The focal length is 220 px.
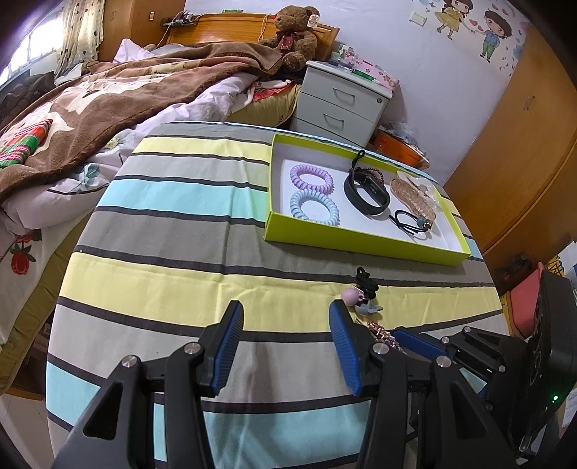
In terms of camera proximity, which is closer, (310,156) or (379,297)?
(379,297)

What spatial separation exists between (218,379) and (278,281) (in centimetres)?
11.4

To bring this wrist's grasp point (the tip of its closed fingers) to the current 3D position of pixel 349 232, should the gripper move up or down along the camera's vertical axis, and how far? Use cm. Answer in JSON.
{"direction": "up", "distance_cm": 4.8}

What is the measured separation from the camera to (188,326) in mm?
139

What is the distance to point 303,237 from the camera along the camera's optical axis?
194 mm

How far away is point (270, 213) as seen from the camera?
0.17 meters

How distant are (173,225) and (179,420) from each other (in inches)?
6.73

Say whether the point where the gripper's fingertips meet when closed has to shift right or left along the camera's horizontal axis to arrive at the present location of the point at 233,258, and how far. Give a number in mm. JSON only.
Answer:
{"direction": "left", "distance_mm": 42}

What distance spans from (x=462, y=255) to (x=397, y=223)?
10.6 centimetres

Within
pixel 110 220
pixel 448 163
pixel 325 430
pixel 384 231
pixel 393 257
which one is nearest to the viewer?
pixel 325 430

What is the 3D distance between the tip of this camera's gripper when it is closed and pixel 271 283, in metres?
0.05

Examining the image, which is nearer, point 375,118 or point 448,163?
point 375,118

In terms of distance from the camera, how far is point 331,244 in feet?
0.66

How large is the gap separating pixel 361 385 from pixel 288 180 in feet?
0.76

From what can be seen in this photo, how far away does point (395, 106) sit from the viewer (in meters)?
1.05

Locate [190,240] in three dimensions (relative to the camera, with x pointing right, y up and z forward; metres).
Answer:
(-0.082, 0.007, 0.179)

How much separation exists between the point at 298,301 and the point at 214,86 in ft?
2.28

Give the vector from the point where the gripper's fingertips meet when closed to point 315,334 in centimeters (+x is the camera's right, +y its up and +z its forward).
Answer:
(2.3, -3.1, 2.9)

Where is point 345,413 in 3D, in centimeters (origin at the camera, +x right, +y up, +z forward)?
(4.4, -12.2, 12.6)

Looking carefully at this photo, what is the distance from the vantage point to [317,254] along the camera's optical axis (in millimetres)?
203

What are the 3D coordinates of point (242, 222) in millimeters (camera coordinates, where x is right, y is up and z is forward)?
(-40, 24, 202)

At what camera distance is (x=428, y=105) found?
939 millimetres

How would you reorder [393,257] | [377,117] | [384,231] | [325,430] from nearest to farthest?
[325,430] < [393,257] < [384,231] < [377,117]

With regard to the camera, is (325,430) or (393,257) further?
(393,257)

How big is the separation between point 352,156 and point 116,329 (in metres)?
0.33

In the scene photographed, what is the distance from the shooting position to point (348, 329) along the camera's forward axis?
0.09m

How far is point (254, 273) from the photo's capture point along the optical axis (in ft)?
0.57
